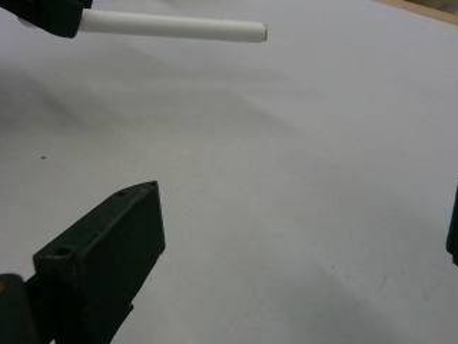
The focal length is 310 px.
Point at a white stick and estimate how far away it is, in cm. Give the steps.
Location: (99, 20)
Edges: (82, 20), (267, 33)
Size in the image = sqrt((267 - 82)**2 + (33 - 20)**2) = 185 px
Actual size ~ 11.1 cm
Distance from the camera = focal length * actual size / size in the image = 310 * 11.1 / 185 = 18.6 cm
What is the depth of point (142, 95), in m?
0.241
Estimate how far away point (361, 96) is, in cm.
24.3
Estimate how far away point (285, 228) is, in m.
0.160
